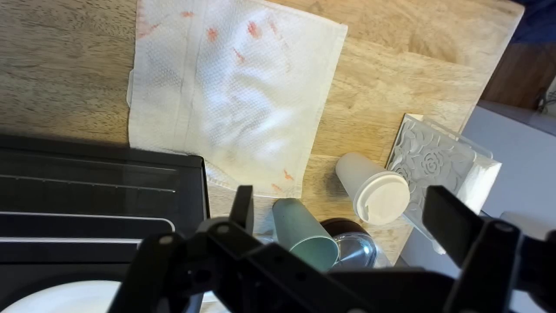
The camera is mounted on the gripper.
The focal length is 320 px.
how long is the white cup near 375,186
In m, please.
0.119
check: width of the white cup near 375,186 < 0.042 m? (Y/N)
N
What is the direct line distance between the paper towel near 236,57 and the white cup near 375,186 in m?
0.264
